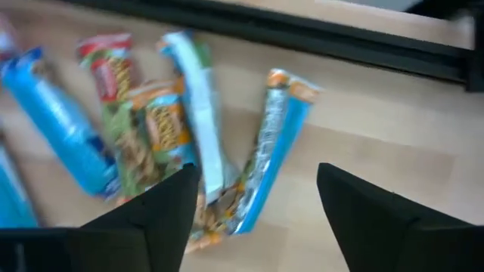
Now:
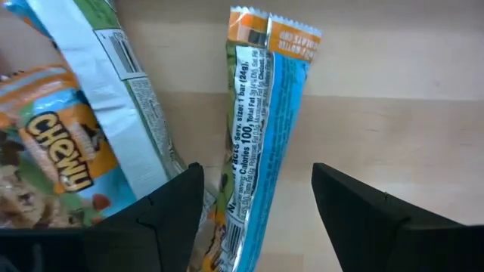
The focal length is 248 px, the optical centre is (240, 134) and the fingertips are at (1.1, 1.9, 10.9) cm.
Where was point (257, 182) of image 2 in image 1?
[269, 165]
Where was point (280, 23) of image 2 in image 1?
[297, 81]
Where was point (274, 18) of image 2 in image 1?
[294, 78]
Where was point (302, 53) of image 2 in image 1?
[307, 98]
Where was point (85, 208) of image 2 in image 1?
[169, 161]
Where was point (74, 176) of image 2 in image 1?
[168, 142]
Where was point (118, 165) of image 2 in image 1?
[194, 141]
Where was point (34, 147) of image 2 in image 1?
[150, 122]
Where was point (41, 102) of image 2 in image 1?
[160, 99]
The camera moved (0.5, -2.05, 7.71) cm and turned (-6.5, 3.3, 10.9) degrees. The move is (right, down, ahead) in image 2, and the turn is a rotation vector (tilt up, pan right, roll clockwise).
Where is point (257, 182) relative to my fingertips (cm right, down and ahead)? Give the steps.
In image 1: (269, 165)
Lens distortion: small
Without the rotation = (269, 165) rotated by (6.5, -3.3, -10.9) degrees = (257, 132)
Disparity in y = 132 − 182 = -50 px
Pixels from centre = 132 − 134 = -2 px
Depth = (focal length × move down − pixels from centre × move ahead) ÷ disparity = (248 × (-2.05) − (-2) × 7.71) ÷ (-50) = (-508.4 − (-15.42)) ÷ (-50) = -492.98 ÷ (-50) = 9.9 cm
Right of the camera = (x − centre x) × depth ÷ focal length = (257 − 240) × 9.9 ÷ 248 = 0.7 cm
Down from the camera = (y − centre y) × depth ÷ focal length = (182 − 134) × 9.9 ÷ 248 = 1.9 cm
From the fingertips = (right, down, depth) − fingertips = (0.7, 1.9, 9.9) − (1.1, 1.9, 10.9) = (-0.4, 0.0, -1.0) cm
Between the fingers? yes
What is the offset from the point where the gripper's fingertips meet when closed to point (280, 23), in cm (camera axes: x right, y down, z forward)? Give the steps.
In image 1: (297, 81)
Lens distortion: small
Without the rotation = (297, 81) rotated by (6.5, -3.3, -10.9) degrees = (270, 43)
Disparity in y = 43 − 23 = 20 px
Pixels from centre = 43 − 134 = -91 px
Depth = (focal length × move down − pixels from centre × move ahead) ÷ disparity = (248 × (-2.05) − (-91) × 7.71) ÷ 20 = (-508.4 − (-701.61)) ÷ 20 = 193.21 ÷ 20 = 9.7 cm
Right of the camera = (x − centre x) × depth ÷ focal length = (280 − 240) × 9.7 ÷ 248 = 1.6 cm
Down from the camera = (y − centre y) × depth ÷ focal length = (23 − 134) × 9.7 ÷ 248 = -4.3 cm
From the fingertips = (right, down, depth) − fingertips = (1.6, -4.3, 9.7) − (1.1, 1.9, 10.9) = (0.5, -6.2, -1.2) cm
Between the fingers? no
